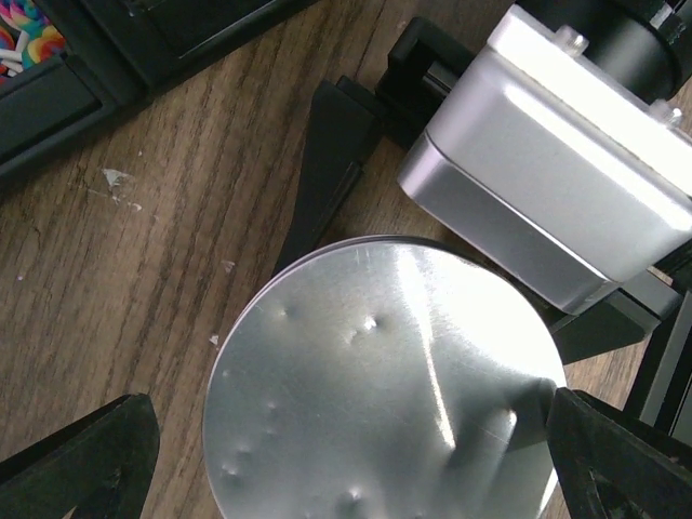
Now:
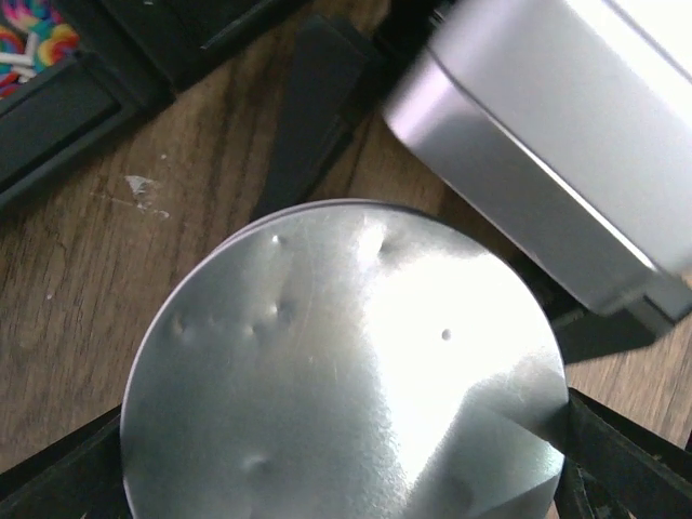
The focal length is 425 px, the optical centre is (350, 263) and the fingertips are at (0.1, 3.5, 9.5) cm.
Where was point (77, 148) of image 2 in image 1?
[55, 140]
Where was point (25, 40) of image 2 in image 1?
[16, 37]
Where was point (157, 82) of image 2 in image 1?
[137, 85]
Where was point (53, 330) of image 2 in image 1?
[22, 309]
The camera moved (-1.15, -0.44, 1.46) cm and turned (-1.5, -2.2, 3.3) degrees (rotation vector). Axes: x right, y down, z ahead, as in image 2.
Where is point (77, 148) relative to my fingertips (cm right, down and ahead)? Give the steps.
Same point in image 1: (55, 140)
Lens distortion: small
Without the rotation = (55, 140) rotated by (1.5, 2.2, -3.3) degrees = (70, 148)
Parallax in x = 70 − 77 = -7 px, too small to triangulate
Depth by eye ≈ 14.0 cm
Right of the camera = (x − centre x) × depth ÷ focal length = (77 − 350) × 14.0 ÷ 425 = -9.0 cm
Down from the camera = (y − centre y) × depth ÷ focal length = (148 − 263) × 14.0 ÷ 425 = -3.8 cm
Offset = (right, down, depth) − fingertips = (-9.0, -3.8, 14.0) − (0.1, 3.5, 9.5) = (-9.1, -7.3, 4.5) cm
Between the fingers? no
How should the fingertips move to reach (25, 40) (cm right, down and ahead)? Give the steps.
Same point in image 1: (16, 37)
Lens distortion: small
Without the rotation = (16, 37) rotated by (1.5, 2.2, -3.3) degrees = (25, 48)
Parallax in y = 48 − 40 = 8 px, too small to triangulate
Depth by eye ≈ 16.2 cm
Right of the camera = (x − centre x) × depth ÷ focal length = (25 − 350) × 16.2 ÷ 425 = -12.4 cm
Down from the camera = (y − centre y) × depth ÷ focal length = (40 − 263) × 16.2 ÷ 425 = -8.5 cm
Offset = (right, down, depth) − fingertips = (-12.4, -8.5, 16.2) − (0.1, 3.5, 9.5) = (-12.5, -12.0, 6.7) cm
Between the fingers? no
